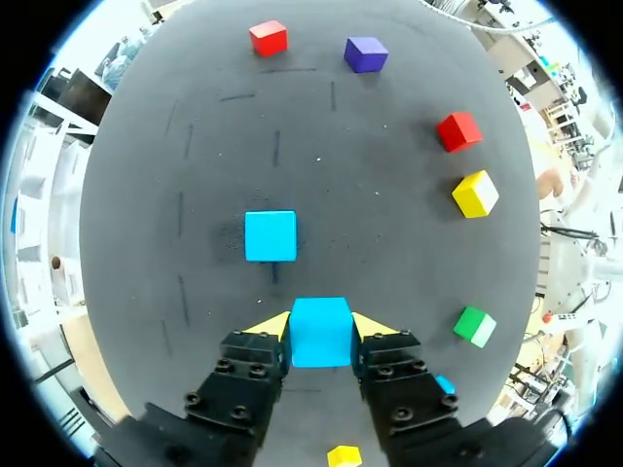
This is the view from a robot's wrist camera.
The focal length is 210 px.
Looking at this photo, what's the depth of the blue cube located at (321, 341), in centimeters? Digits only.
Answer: 9
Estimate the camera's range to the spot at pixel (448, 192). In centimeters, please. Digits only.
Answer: 16
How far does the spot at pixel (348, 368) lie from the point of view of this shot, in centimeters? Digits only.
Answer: 15
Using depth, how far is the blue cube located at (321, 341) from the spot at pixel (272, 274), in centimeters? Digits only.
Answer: 7
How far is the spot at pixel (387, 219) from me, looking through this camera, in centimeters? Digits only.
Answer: 16
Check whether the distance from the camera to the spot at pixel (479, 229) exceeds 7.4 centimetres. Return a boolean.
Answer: True
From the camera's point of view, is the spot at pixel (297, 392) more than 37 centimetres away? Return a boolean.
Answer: False
